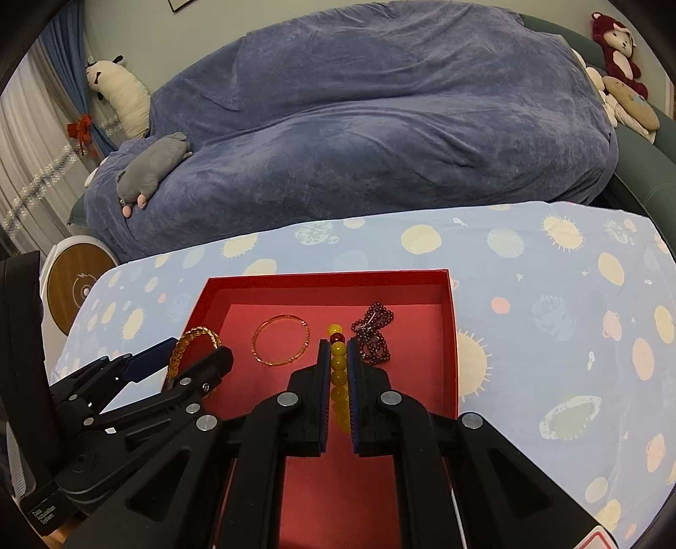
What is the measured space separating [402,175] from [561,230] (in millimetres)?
501

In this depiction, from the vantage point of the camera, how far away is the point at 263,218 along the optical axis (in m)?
0.80

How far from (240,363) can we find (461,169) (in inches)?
27.93

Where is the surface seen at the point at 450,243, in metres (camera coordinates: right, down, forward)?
(0.124, -0.047, 0.274)

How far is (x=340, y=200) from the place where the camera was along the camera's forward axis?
29.18 inches

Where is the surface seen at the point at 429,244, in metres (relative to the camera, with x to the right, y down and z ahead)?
(0.101, -0.045, 0.279)

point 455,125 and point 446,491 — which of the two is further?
point 455,125

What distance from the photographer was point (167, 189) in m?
0.82

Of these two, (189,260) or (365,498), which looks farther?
(189,260)

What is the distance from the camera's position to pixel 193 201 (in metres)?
0.78

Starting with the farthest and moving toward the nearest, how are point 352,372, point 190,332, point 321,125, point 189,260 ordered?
point 321,125 → point 189,260 → point 190,332 → point 352,372

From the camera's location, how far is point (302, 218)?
79.8 cm

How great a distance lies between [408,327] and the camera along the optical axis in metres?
0.23

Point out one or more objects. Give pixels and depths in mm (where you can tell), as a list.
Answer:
- tabletop [549,296]: 200 mm
- yellow bead bracelet [338,380]

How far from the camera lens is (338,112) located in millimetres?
754

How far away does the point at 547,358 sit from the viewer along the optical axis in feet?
0.55

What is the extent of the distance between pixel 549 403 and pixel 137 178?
132.4 centimetres

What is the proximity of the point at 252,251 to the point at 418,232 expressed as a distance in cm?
22.2
